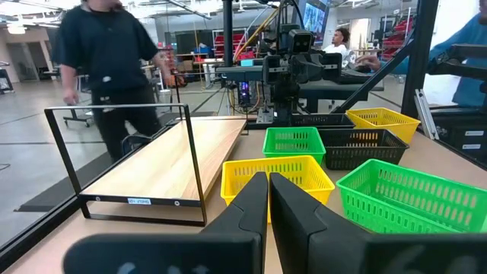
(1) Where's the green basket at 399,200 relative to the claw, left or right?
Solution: From what I can see, right.
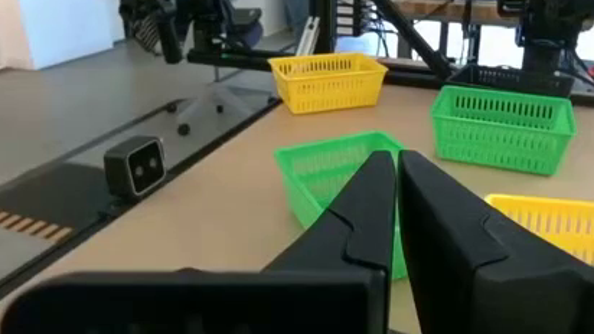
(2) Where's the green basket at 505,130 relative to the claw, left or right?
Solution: From what I can see, right.
